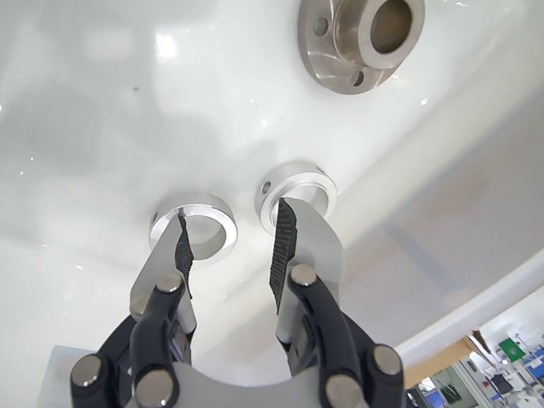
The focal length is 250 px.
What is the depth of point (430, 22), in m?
0.110
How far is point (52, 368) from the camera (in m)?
0.221
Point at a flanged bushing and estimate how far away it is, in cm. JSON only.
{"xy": [327, 45], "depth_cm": 9.8}
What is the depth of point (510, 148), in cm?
15.7
